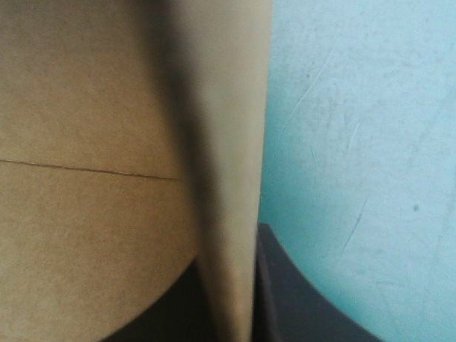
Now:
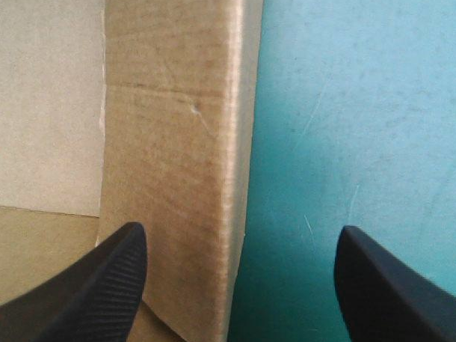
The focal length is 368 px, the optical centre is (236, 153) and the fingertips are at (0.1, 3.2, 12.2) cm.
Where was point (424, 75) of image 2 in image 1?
[415, 38]
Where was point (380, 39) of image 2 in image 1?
[382, 10]
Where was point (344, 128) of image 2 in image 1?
[349, 76]
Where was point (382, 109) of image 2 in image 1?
[380, 63]
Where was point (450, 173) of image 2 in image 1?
[435, 117]
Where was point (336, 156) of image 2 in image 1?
[341, 99]
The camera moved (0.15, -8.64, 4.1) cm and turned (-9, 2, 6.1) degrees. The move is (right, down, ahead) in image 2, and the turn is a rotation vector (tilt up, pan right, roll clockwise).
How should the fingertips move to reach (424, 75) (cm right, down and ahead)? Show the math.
In image 1: (415, 38)
Lens distortion: small
With the camera's turn undone = (415, 38) rotated by (9, -2, -6.1) degrees = (394, -46)
Shift in y = -46 − 75 = -121 px
Pixels from centre = -46 − 153 = -199 px
Depth = (focal length × move down − pixels from centre × move ahead) / shift = (368 × (-8.64) − (-199) × 4.1) / (-121) = (-3179.52 − (-815.9)) / (-121) = -2363.62 / (-121) = 19.5 cm
Right of the camera ≈ 9.8 cm
Down from the camera ≈ -4.1 cm
From the fingertips = (right, down, depth) − fingertips = (9.8, -4.1, 19.5) − (0.1, 3.2, 12.2) = (9.7, -7.3, 7.3) cm
Would closing now pinch that exact spot? no
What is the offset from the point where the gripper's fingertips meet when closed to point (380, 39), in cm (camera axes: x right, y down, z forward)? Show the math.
In image 1: (382, 10)
Lens distortion: small
With the camera's turn undone = (382, 10) rotated by (9, -2, -6.1) degrees = (358, -75)
Shift in y = -75 − 39 = -114 px
Pixels from centre = -75 − 153 = -228 px
Depth = (focal length × move down − pixels from centre × move ahead) / shift = (368 × (-8.64) − (-228) × 4.1) / (-114) = (-3179.52 − (-934.8)) / (-114) = -2244.72 / (-114) = 19.7 cm
Right of the camera = (x − centre x) × depth / focal length = (380 − 236) × 19.7 / 368 = 7.7 cm
Down from the camera = (y − centre y) × depth / focal length = (39 − 153) × 19.7 / 368 = -6.1 cm
From the fingertips = (right, down, depth) − fingertips = (7.7, -6.1, 19.7) − (0.1, 3.2, 12.2) = (7.6, -9.3, 7.5) cm
Would closing now pinch that exact spot? no
